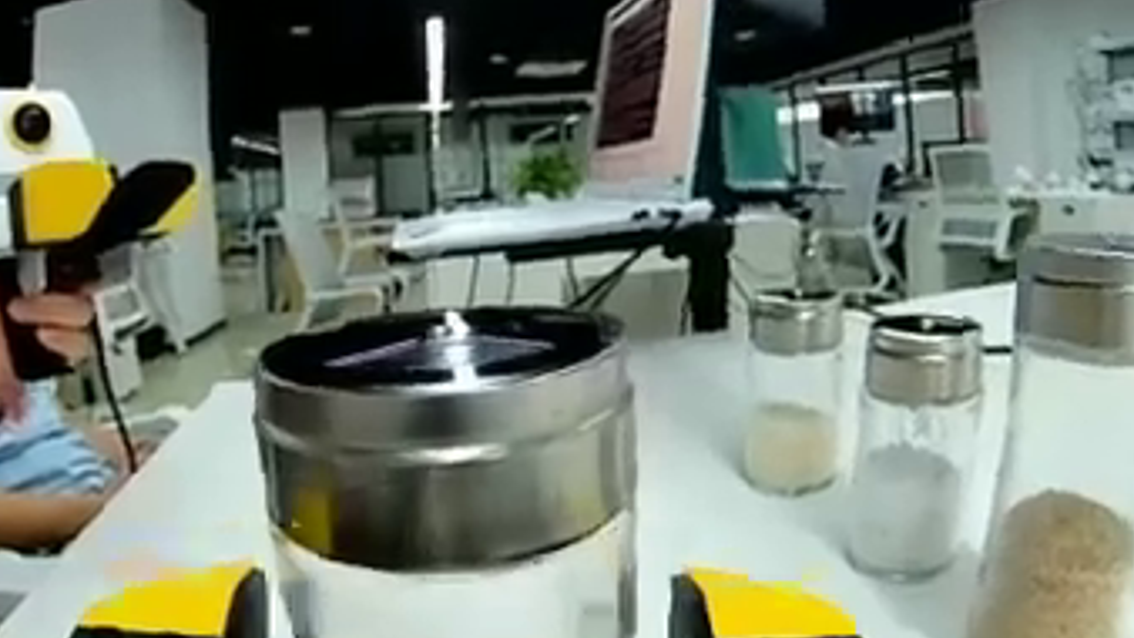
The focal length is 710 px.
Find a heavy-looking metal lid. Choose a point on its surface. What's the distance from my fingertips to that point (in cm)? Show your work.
Where the fingertips would meet: at (530, 544), depth: about 12.8 cm
Heavy-looking metal lid: at (447, 441), depth: about 7.8 cm
Forward = object depth - fingertip depth = 7.8 - 12.8 = -5.0 cm
Right of the fingertips: about -1.4 cm
Down from the fingertips: about -3.4 cm
Straight-line distance = sqrt(forward^2 + right^2 + down^2) = sqrt((-5.0)^2 + (-1.4)^2 + (-3.4)^2) = 6.2 cm
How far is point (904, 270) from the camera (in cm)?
363.3
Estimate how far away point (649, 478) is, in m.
0.332
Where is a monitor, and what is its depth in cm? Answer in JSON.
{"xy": [655, 41], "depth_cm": 67.9}
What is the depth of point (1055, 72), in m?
3.558
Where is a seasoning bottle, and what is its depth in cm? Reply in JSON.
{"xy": [917, 444], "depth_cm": 19.5}
